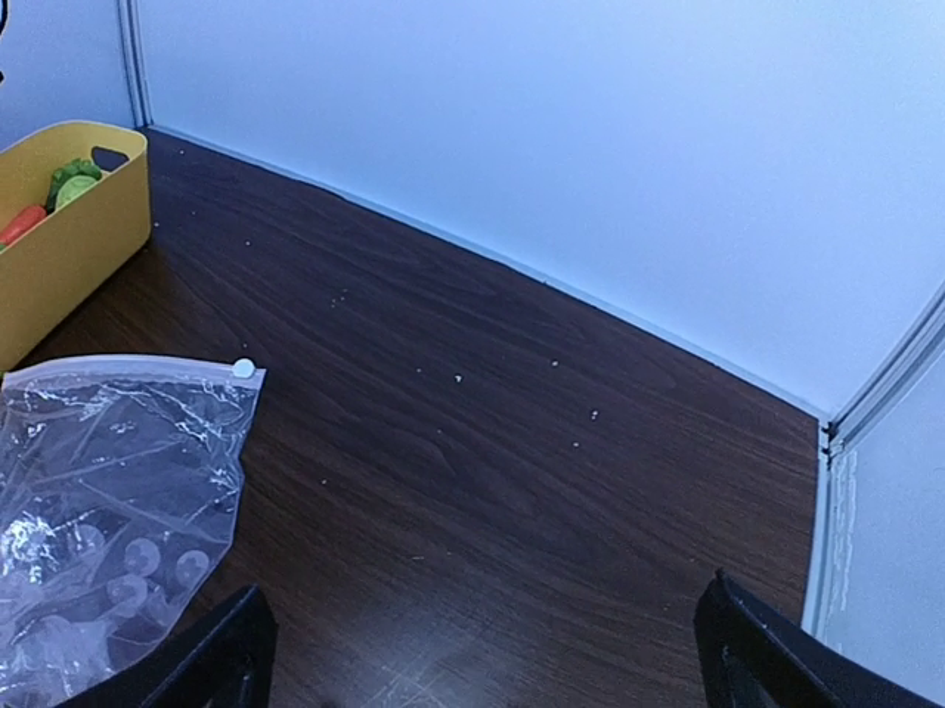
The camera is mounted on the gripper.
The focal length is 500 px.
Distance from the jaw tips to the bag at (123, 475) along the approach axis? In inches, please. Roughly 6.5in.
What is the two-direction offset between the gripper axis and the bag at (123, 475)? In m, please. Go 0.256m left and 0.109m down.
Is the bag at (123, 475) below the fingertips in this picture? No.
